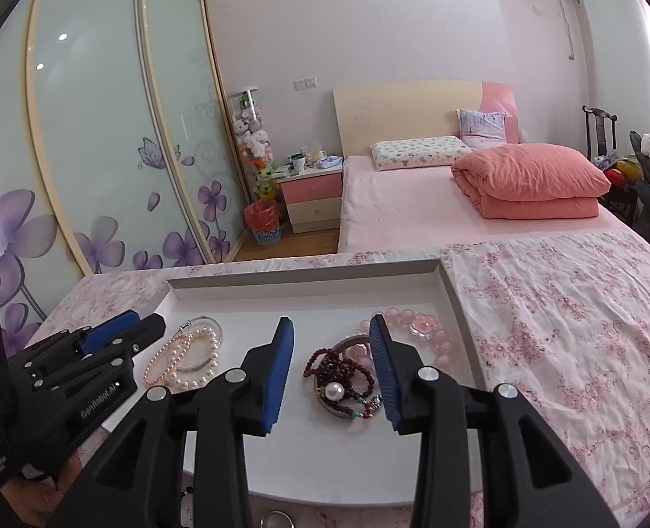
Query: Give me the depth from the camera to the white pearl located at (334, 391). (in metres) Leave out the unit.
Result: 0.170
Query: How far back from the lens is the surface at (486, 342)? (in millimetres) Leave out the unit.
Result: 192
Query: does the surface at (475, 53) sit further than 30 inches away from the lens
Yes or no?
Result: yes
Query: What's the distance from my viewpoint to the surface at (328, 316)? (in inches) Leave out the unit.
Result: 10.2
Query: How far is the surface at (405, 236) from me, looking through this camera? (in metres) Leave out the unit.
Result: 0.952
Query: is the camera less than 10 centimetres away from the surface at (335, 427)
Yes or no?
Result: no
